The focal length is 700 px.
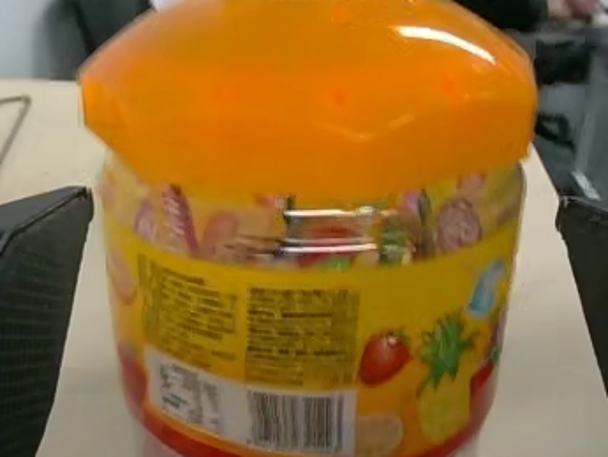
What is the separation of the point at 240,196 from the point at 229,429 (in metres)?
0.061

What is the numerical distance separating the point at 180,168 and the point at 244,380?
0.173ft

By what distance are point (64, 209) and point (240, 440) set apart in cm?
10.8

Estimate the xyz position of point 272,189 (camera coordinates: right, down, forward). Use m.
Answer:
(-0.007, -0.009, 0.157)

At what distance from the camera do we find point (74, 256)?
9.2 centimetres

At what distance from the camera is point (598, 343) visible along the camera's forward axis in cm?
9.3

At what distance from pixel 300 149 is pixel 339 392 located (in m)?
0.059

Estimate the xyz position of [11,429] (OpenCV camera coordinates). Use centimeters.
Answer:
(-3.0, 2.1, 7.2)

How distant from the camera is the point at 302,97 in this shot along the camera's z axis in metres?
0.154

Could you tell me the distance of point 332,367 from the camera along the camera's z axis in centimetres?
16.6

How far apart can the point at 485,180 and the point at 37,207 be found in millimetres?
119

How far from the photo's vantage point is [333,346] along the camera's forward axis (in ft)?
0.536

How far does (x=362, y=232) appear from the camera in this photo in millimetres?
159

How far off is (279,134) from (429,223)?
42 mm

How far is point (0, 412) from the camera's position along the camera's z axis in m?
0.069

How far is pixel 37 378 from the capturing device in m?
0.078

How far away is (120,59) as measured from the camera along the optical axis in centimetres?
17.9

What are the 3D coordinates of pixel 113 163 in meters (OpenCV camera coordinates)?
(-0.051, -0.018, 0.184)
